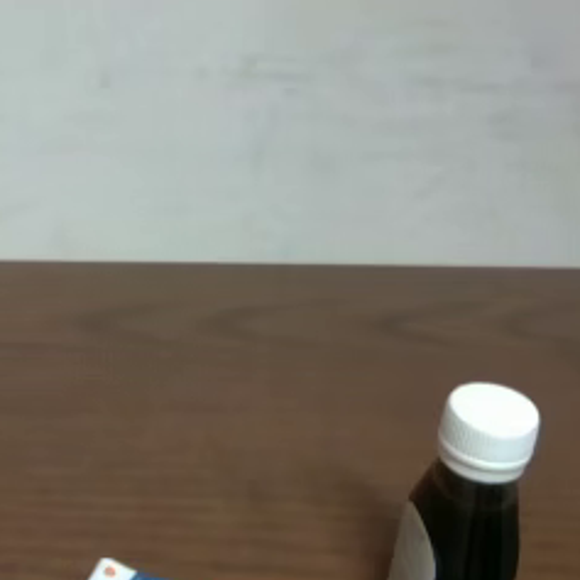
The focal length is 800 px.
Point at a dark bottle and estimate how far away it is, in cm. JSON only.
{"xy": [453, 556], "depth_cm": 26.6}
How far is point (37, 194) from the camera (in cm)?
58.9
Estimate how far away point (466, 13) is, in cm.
54.0
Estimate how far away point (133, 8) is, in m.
0.527
